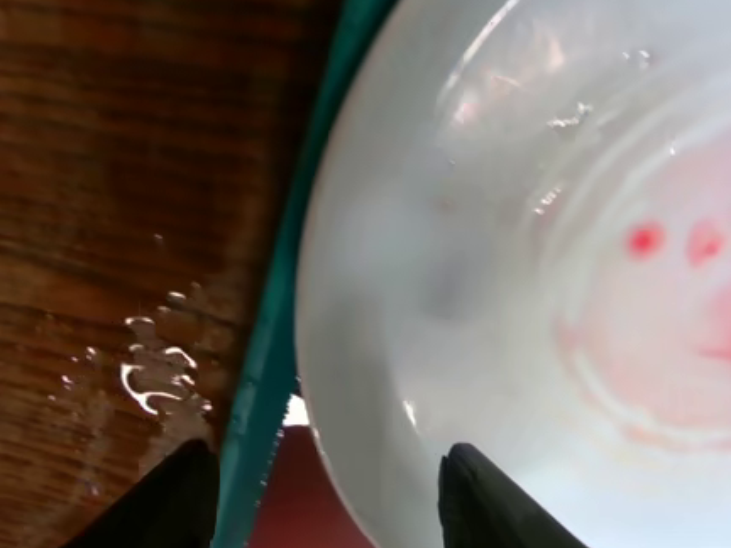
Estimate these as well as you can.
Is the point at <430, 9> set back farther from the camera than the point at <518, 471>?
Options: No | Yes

No

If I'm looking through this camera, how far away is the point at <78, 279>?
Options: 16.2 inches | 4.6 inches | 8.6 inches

4.6 inches

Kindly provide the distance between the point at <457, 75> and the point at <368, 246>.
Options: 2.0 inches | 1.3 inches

1.3 inches

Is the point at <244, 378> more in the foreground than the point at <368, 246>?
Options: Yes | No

No

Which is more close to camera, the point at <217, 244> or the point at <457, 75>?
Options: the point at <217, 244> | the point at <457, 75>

the point at <457, 75>

